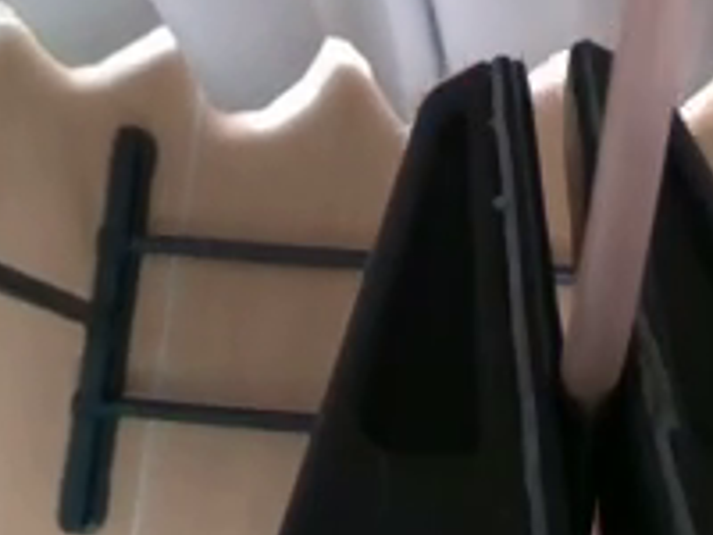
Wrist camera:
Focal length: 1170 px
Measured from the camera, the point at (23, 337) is 121 centimeters away.
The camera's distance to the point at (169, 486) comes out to 116 centimeters.
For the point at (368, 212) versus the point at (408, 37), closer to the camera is the point at (408, 37).
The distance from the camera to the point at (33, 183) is 124 centimeters.
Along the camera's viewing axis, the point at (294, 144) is 121 centimeters out.
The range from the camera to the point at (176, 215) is 121 centimeters.
